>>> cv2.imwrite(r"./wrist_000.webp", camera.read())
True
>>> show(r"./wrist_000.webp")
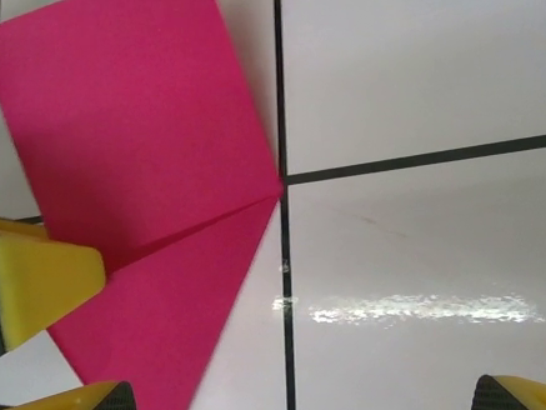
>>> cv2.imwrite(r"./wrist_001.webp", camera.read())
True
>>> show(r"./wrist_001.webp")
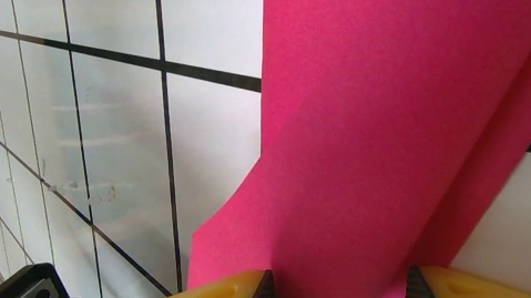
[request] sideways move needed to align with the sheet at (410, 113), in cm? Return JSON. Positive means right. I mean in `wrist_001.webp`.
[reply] {"right_cm": 1.2}
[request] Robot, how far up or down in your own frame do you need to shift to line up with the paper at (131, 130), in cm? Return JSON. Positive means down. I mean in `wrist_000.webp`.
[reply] {"down_cm": -2.0}
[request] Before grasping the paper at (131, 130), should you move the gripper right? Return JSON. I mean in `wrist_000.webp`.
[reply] {"result": false}
